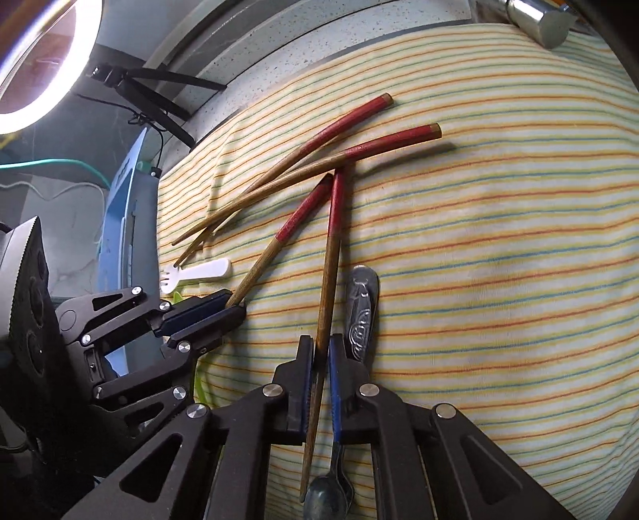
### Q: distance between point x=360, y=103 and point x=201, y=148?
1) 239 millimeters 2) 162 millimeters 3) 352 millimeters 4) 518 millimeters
2

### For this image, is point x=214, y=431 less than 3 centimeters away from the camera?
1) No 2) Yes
1

